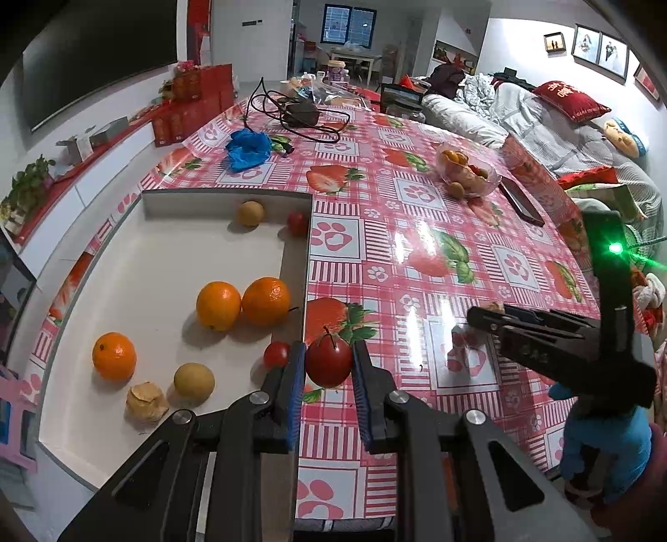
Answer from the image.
If the small red fruit @ (327,354) is struck on the side facing away from the tan round fruit @ (193,379), which way does it get knocked from the camera's view, left or right? Answer: Left
Assuming the small red fruit @ (327,354) and the small red tomato @ (276,354) were identical in real size, which would cover more pixels, the small red fruit @ (327,354) or the small red tomato @ (276,354)? Answer: The small red fruit
Measuring each object's horizontal distance from the right edge of the image, which is closer, the small red fruit @ (327,354) or the tan round fruit @ (193,379)? Answer: The small red fruit
